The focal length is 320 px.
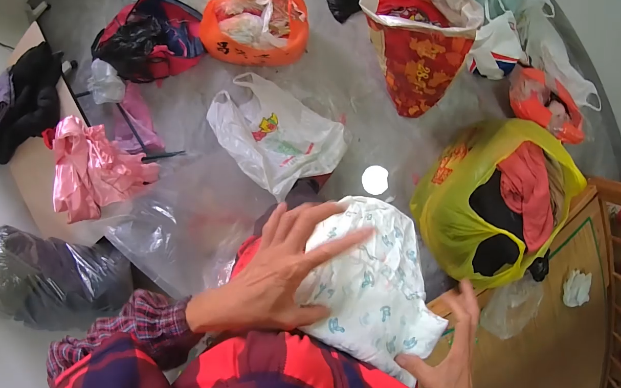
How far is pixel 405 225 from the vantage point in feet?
1.545

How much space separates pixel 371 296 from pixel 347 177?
91.8cm

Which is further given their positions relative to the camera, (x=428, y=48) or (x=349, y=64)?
(x=349, y=64)

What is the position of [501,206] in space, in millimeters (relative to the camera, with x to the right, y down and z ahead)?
(511, 17, 729)

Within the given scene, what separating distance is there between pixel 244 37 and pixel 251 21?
0.200 ft

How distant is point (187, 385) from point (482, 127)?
106.6 centimetres

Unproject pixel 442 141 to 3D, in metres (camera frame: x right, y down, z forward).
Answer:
(0.527, -0.213, 1.168)

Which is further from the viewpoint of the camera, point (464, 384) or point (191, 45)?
point (191, 45)

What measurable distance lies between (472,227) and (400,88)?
0.536m

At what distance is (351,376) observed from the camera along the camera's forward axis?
249 millimetres

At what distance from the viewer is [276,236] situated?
314 millimetres

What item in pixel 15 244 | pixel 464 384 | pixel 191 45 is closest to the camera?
pixel 464 384

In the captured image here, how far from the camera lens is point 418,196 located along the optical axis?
1140mm

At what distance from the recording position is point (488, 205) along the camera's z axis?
70.7cm

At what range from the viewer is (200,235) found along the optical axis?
86.5 cm

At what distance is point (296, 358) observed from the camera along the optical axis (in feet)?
0.704

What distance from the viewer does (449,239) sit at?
31.66 inches

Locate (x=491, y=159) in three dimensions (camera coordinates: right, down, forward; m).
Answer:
(0.481, -0.101, 0.734)

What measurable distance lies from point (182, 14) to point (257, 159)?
0.753 metres

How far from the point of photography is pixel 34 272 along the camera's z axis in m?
0.532

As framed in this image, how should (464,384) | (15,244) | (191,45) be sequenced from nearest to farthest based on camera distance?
(464,384), (15,244), (191,45)

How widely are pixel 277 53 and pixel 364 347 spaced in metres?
0.937
